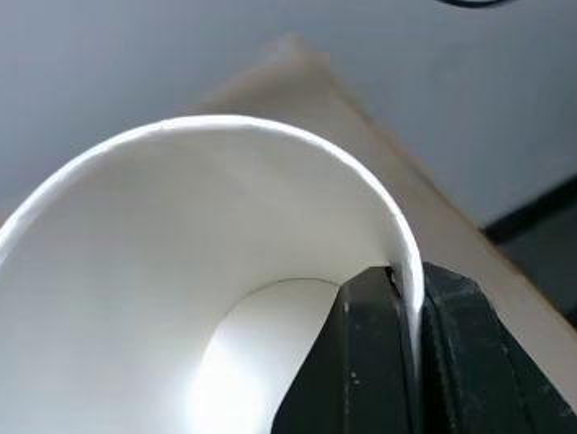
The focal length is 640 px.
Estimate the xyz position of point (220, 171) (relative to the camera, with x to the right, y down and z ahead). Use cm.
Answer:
(-1.0, -0.7, 10.1)

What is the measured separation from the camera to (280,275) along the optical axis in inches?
5.78

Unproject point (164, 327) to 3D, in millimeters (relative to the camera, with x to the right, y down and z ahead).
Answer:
(-26, 23, 136)

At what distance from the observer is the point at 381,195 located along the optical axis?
0.087 metres

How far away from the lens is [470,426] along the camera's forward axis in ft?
0.197

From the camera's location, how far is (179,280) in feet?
0.432

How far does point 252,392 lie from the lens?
14.3 cm

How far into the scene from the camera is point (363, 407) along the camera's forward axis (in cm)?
6.3

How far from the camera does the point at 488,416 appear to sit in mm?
61

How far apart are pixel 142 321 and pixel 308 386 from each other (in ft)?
0.223

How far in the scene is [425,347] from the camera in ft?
0.236

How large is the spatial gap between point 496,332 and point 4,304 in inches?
2.55

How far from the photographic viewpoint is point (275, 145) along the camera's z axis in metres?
0.090

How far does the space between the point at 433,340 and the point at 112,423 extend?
0.074 metres

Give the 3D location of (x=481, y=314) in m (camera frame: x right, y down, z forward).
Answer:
(0.022, 0.011, 0.073)

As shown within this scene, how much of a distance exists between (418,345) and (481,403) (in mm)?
12
